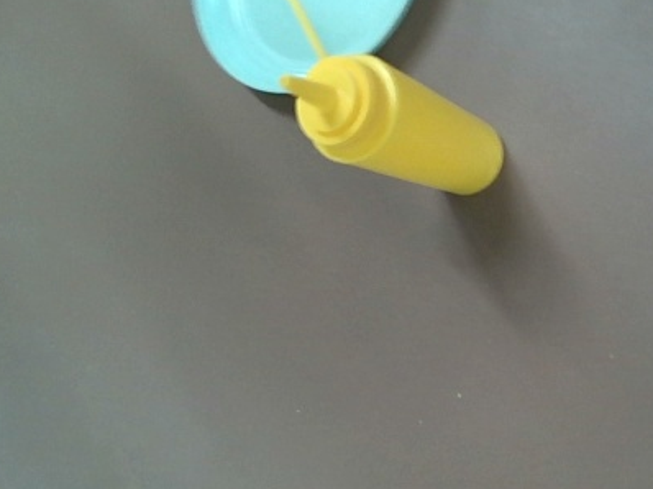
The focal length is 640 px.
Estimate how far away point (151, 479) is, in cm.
53.1
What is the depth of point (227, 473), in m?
0.491
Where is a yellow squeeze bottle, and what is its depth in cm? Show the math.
Position in the image: (369, 117)
Opposite edges: (322, 153), (390, 65)
Size in the image = √((390 − 322)² + (153 − 65)²) = 111 px
True size ≈ 4.8 cm
Depth = focal length × true size ÷ size in the image = 640 × 4.8 ÷ 111 = 27.7 cm
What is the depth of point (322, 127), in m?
0.263
